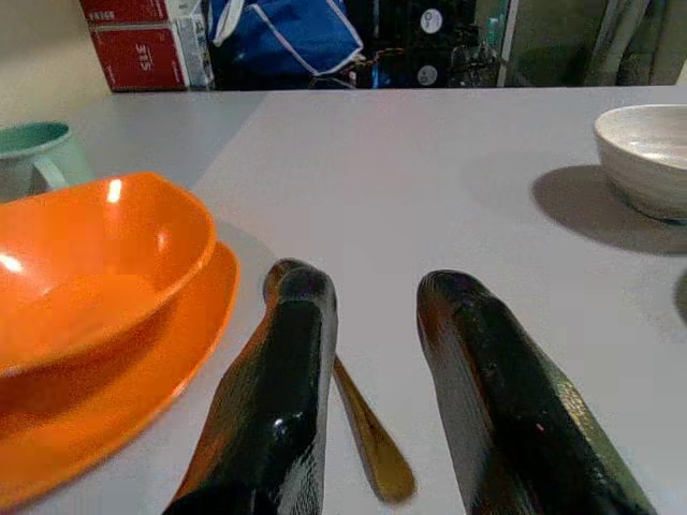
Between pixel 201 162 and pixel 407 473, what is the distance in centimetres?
40.9

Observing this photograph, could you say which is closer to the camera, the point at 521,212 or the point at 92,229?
the point at 92,229

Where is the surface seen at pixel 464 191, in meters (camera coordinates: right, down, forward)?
(0.113, -0.059, 0.417)

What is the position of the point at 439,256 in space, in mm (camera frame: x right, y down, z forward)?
(72, 3, 336)

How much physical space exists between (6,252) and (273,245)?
0.589 ft

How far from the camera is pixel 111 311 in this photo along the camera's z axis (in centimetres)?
28.2

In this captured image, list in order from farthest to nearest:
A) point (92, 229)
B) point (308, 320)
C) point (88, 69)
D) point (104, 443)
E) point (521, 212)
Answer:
point (88, 69) > point (521, 212) > point (92, 229) > point (104, 443) > point (308, 320)

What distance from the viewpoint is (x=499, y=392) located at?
0.061 m

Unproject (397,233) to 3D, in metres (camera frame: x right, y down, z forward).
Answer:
(0.043, -0.017, 0.364)

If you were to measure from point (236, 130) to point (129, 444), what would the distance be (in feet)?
1.484

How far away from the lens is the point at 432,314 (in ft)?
0.307

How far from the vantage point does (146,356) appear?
0.253 meters

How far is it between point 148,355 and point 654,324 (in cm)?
30.8

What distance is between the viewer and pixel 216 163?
496 millimetres

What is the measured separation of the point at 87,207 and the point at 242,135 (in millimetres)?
282

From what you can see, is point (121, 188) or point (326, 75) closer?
point (121, 188)

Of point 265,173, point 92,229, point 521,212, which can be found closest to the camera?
point 92,229

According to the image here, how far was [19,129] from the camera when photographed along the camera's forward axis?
0.385 m

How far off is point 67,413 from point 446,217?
303mm

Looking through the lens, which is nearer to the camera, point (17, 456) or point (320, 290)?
point (320, 290)

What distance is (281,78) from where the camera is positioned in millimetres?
810

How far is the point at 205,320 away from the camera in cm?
26.6

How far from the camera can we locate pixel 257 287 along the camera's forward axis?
0.309 meters
